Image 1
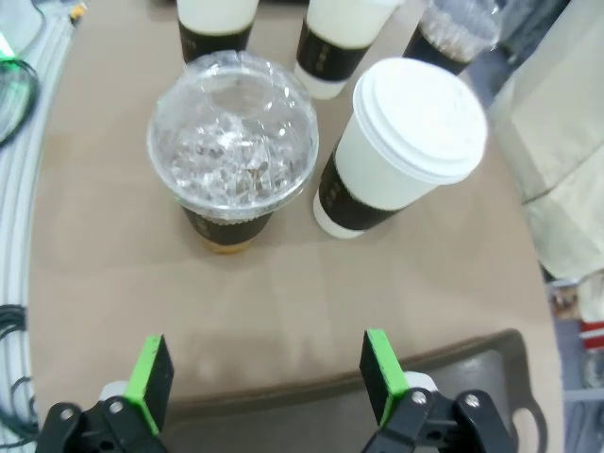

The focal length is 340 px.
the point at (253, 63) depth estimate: 6.0 inches.
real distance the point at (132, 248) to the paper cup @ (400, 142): 9.4 inches.
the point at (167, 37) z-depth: 14.2 inches.
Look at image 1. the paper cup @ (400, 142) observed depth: 6.8 inches.
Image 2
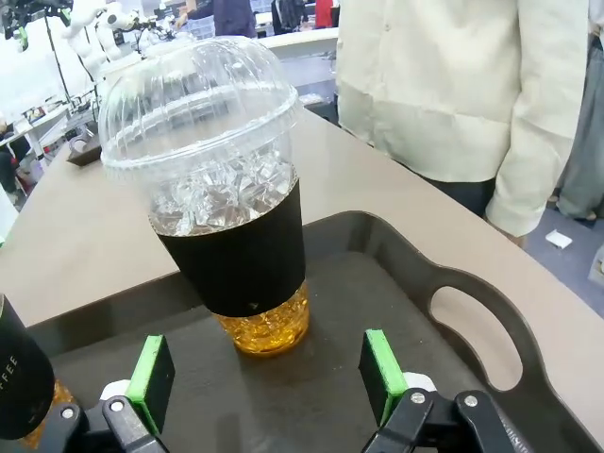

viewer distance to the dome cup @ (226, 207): 4.9 inches.
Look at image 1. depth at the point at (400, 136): 6.8 inches.
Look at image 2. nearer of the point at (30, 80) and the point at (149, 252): The point at (149, 252).
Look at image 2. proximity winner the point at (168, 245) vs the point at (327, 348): The point at (168, 245).
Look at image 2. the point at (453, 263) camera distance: 10.0 inches.
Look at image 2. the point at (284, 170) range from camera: 5.4 inches.
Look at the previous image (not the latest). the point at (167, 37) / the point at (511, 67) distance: 103.5 inches.
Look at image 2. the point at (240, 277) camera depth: 5.9 inches.
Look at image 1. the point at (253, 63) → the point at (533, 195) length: 20.5 inches.
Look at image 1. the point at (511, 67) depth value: 79.9 inches.
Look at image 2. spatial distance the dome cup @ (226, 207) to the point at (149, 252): 9.6 inches.
